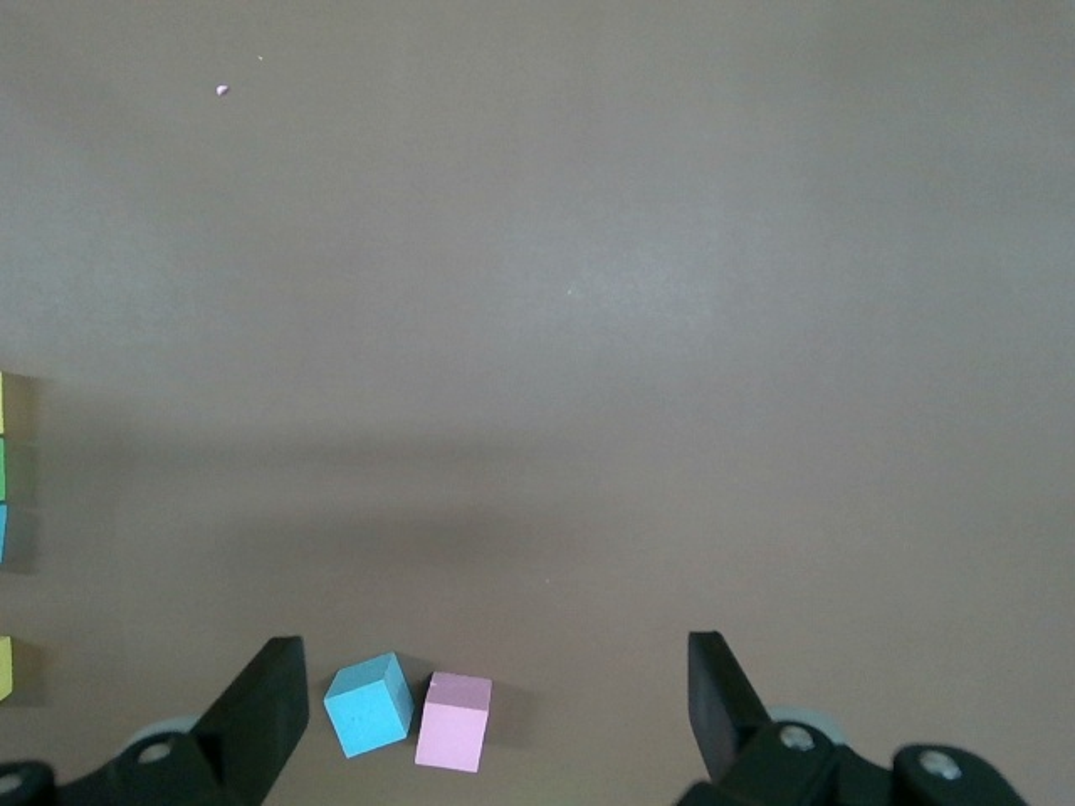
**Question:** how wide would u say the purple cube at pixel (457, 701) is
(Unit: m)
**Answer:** 0.056 meters

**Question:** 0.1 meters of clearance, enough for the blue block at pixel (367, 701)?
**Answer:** Yes

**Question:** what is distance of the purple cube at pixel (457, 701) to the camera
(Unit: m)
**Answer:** 0.604 meters

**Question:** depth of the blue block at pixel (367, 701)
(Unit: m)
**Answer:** 0.590 meters

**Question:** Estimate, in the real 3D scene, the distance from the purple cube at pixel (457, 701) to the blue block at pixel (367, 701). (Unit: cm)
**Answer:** 8.3 centimeters

